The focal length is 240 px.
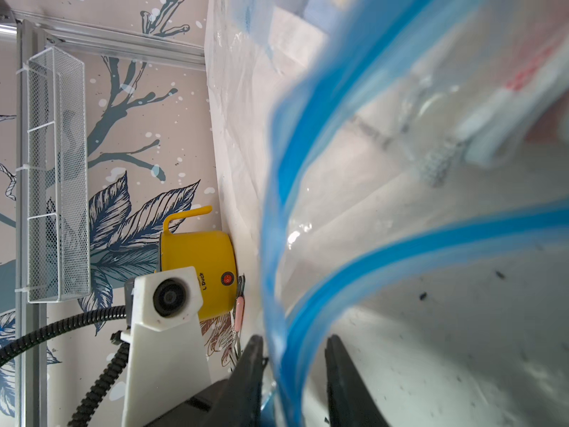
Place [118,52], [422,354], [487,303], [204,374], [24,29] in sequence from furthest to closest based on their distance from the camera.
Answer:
[118,52] → [24,29] → [204,374] → [422,354] → [487,303]

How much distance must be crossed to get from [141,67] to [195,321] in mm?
703

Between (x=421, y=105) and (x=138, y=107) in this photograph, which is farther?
(x=138, y=107)

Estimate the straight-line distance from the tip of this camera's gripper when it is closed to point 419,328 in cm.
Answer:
5.4

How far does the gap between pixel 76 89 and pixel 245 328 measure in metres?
0.56

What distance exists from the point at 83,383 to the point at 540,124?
74.5cm

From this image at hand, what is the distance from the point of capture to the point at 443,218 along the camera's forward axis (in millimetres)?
84

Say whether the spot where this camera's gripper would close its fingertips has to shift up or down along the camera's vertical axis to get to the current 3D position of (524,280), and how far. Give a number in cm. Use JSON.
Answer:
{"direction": "up", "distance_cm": 3.2}

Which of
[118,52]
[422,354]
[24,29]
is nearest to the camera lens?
[422,354]

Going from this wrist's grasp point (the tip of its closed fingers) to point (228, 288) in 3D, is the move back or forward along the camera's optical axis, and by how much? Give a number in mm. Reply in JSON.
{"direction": "forward", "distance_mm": 343}

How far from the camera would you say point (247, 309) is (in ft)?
1.31

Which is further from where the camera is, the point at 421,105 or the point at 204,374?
the point at 204,374

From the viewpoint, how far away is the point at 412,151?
0.298 ft

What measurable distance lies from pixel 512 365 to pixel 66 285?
62.1 cm

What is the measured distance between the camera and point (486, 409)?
0.08m

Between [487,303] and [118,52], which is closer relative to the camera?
[487,303]

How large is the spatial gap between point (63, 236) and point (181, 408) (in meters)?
0.51

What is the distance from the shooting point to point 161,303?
14.7cm

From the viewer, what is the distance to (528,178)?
0.06 m

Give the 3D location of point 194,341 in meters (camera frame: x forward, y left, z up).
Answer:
(0.154, 0.056, -0.075)

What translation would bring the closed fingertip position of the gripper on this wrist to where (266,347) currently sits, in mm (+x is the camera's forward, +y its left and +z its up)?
(171, 24, -89)

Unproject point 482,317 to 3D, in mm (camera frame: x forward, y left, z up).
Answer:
(77, -66, -32)

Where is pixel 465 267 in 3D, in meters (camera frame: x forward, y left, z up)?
(0.080, -0.062, -0.017)

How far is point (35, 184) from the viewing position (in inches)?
18.91

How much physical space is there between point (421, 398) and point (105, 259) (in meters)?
0.65

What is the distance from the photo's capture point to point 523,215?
0.06m

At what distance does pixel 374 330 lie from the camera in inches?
4.99
